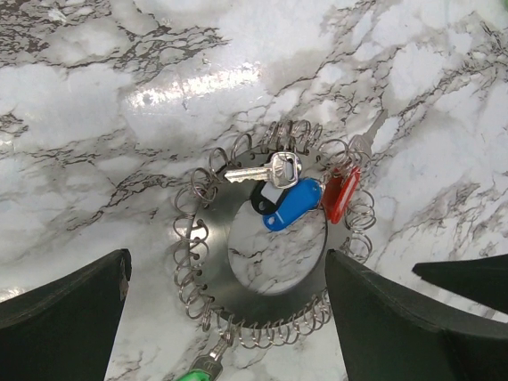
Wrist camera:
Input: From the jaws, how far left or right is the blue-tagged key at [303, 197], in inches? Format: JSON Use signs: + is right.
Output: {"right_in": 2.0}
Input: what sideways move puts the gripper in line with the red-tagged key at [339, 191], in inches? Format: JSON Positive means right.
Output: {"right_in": 3.2}
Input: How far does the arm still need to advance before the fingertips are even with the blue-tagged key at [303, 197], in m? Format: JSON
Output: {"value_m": 0.090}
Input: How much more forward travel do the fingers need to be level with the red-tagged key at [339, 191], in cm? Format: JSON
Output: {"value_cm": 10.5}
